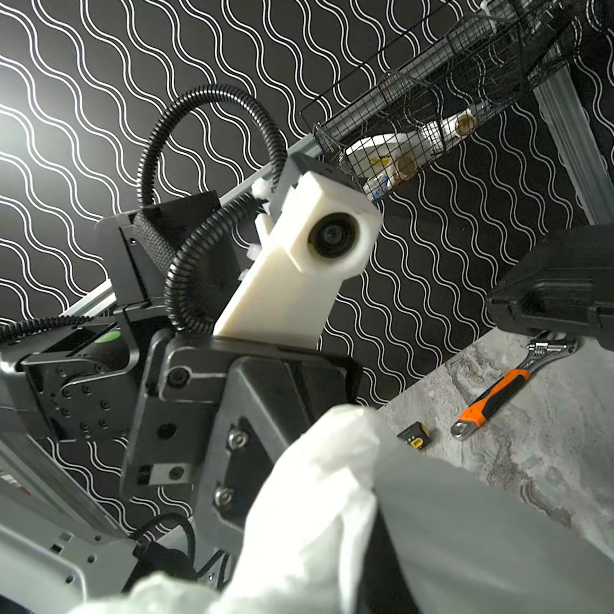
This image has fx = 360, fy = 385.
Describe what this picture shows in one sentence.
A robot arm with black and white parts and ribbed cables is seen close up, with an adjustable wrench on a grey marbled surface, a wire basket holding bottles, and a dark wall with wavy white lines behind.
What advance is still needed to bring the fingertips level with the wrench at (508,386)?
29.2 centimetres
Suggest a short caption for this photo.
Robot arm beside a workbench with tools
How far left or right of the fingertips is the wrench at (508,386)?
right: 19.5 centimetres
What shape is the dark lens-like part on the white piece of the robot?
Round
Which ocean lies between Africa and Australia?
The Indian Ocean lies between Africa and Australia.
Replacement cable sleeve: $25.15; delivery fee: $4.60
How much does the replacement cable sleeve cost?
The replacement cable sleeve costs $25.15.
